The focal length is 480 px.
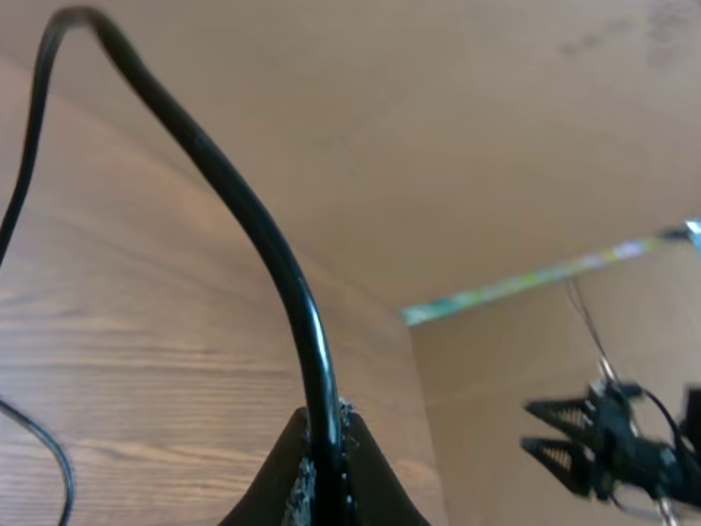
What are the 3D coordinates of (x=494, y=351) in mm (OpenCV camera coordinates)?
(360, 222, 1204)

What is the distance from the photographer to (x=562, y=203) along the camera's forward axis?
3.088 ft

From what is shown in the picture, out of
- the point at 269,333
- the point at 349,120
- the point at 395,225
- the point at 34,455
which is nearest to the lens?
the point at 34,455

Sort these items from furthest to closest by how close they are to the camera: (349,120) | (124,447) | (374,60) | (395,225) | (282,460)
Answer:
1. (395,225)
2. (349,120)
3. (374,60)
4. (124,447)
5. (282,460)

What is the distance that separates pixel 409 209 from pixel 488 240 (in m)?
0.244

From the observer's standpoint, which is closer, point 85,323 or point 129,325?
point 85,323

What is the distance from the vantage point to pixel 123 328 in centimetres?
48.7

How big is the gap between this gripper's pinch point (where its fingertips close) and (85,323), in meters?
0.438

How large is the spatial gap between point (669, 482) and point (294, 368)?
491 millimetres

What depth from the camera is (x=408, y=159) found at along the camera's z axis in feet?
2.444

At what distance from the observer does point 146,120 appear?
23.09 inches

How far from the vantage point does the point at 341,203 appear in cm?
81.6

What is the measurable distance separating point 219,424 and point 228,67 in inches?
16.57

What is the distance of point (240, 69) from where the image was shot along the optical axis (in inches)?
21.61

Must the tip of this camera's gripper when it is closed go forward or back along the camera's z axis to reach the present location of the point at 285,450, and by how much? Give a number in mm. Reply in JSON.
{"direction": "back", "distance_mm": 23}

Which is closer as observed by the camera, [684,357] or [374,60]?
[374,60]

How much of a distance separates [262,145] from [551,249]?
2.465 ft

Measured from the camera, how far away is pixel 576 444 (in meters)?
0.562

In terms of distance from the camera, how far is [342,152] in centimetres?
70.5

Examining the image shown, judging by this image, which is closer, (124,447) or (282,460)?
(282,460)

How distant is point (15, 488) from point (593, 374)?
3.584 feet

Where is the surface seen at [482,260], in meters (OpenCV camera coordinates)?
(0.301, -0.005, 1.099)

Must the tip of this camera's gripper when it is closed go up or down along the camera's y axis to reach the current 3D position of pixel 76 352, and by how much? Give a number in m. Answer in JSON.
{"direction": "down", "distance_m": 0.050}

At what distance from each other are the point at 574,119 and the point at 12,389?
30.58 inches

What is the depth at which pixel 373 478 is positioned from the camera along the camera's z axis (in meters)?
0.065

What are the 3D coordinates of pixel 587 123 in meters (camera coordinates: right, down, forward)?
(0.365, -0.215, 0.742)

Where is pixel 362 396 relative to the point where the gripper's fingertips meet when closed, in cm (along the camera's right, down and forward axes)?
(2.8, 22.6, 82.8)
